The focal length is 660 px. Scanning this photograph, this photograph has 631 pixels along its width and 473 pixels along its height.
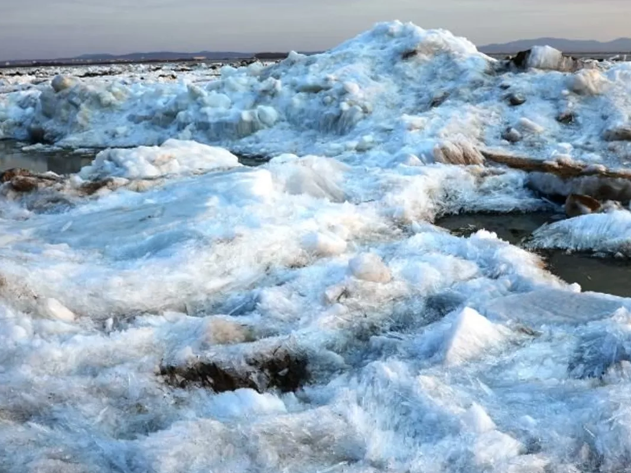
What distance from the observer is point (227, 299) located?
4.99 metres

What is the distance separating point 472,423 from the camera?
3142 millimetres

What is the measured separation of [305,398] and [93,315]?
5.84 feet

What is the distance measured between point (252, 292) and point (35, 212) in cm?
356

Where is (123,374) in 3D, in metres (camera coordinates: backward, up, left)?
(-3.76, -0.77, 1.08)

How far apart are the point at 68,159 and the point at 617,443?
1370 cm

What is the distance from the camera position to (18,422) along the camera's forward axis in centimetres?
328

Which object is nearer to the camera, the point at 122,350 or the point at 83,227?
the point at 122,350

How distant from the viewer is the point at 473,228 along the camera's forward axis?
25.5ft

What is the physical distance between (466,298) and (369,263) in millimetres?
797

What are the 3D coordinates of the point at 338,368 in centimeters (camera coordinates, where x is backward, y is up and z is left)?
(-403, -81, -14)

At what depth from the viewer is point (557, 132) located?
1147cm

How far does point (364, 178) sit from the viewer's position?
8.90 m

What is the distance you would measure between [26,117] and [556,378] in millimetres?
18527

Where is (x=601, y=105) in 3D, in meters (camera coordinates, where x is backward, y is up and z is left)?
(-11.81, 2.37, -5.18)

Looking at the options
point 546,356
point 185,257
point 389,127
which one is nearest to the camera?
point 546,356

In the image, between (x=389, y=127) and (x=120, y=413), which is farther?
(x=389, y=127)

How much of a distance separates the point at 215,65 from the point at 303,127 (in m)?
58.6

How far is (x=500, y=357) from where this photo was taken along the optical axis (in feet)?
12.8

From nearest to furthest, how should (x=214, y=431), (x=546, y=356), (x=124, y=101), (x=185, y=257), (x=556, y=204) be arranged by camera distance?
1. (x=214, y=431)
2. (x=546, y=356)
3. (x=185, y=257)
4. (x=556, y=204)
5. (x=124, y=101)

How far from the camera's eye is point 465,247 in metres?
6.08

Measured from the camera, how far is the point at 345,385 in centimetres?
366

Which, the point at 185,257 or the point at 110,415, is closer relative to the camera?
the point at 110,415
